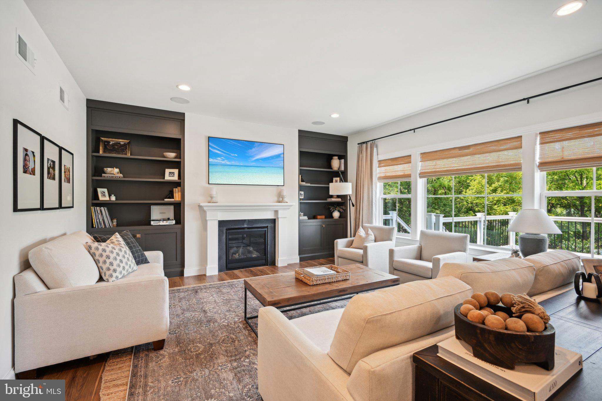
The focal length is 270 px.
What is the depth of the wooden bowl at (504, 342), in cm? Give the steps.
Edges: (455, 330), (554, 351)
True size ≈ 32.5 cm
Size in the image = √((554 − 455)² + (351 − 330)²) = 101 px
Distance = focal length × true size ÷ size in the image = 270 × 32.5 ÷ 101 = 86.9 cm
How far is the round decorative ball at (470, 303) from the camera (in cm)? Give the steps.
Edges: (463, 300), (480, 307)
True size ≈ 6.1 cm
Size in the image = √((480 − 463)² + (307 − 300)²) = 18 px
Distance = focal length × true size ÷ size in the image = 270 × 6.1 ÷ 18 = 91.5 cm
